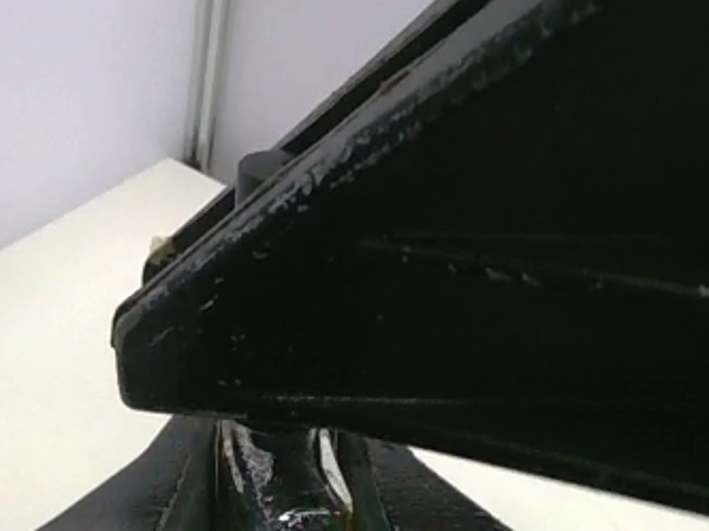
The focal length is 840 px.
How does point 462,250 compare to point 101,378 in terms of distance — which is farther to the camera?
point 101,378

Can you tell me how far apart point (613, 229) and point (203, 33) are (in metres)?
0.862

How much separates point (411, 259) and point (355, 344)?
13mm

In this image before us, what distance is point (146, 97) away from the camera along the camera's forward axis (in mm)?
854

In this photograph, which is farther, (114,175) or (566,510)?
(114,175)

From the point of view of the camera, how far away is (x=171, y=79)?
0.880m

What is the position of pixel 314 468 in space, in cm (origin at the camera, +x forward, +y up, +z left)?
(11.3, -2.8, 0.5)

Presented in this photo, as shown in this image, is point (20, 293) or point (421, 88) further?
point (20, 293)

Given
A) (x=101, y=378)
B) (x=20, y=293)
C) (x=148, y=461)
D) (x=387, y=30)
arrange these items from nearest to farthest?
(x=148, y=461) < (x=101, y=378) < (x=20, y=293) < (x=387, y=30)

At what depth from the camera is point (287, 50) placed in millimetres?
933

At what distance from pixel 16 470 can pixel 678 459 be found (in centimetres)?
59.5

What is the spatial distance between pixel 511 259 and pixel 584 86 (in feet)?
0.057

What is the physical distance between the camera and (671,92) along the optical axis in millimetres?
74

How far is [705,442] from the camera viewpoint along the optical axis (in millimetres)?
90

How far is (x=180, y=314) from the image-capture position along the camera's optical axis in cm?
9.3

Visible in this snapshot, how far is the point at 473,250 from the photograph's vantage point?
8.3 cm

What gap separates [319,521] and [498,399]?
0.106ft

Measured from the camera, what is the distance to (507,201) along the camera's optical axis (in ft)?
0.268

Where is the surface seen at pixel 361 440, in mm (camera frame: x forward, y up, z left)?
(117, -25, -1)

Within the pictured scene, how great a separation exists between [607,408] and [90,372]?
64.2 centimetres

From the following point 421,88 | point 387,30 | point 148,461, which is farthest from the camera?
point 387,30

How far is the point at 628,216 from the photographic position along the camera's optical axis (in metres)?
0.081

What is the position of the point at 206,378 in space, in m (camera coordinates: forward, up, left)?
(0.096, -0.013, 0.017)
